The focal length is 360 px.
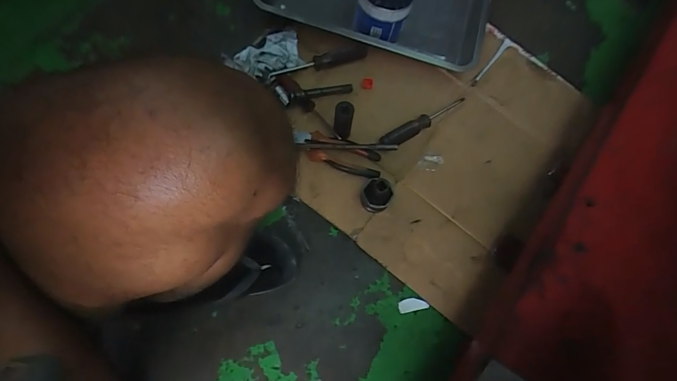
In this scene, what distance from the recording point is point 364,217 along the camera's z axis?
62.3 cm

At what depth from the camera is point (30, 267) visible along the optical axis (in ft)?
0.730

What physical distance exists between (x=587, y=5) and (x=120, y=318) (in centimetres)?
108.8

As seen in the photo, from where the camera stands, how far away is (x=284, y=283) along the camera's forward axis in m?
0.584

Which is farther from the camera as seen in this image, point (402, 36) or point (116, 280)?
point (402, 36)

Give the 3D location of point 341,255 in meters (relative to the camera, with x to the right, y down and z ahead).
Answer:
(0.005, 0.111, 0.610)

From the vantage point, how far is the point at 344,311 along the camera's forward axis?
0.585m

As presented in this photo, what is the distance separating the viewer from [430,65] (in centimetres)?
69.1

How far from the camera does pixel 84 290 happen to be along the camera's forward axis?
0.752ft

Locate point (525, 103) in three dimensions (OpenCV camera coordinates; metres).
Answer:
(0.368, -0.171, 0.705)

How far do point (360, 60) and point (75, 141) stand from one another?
0.587 meters

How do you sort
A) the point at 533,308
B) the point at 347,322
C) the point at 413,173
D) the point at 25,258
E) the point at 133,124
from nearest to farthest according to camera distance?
the point at 133,124
the point at 25,258
the point at 533,308
the point at 347,322
the point at 413,173

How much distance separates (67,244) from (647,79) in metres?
0.742

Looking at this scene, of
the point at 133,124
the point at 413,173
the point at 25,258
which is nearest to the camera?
the point at 133,124

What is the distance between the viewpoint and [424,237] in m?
0.622

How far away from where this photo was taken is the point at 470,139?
0.668m

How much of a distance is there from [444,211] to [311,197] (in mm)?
235

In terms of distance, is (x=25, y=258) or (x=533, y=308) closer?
(x=25, y=258)

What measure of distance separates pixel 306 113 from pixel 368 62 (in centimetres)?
16.2

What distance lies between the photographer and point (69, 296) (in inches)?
9.46

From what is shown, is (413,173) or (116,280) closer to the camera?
(116,280)

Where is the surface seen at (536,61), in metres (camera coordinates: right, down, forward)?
(0.401, -0.262, 0.728)

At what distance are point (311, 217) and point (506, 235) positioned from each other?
335 millimetres
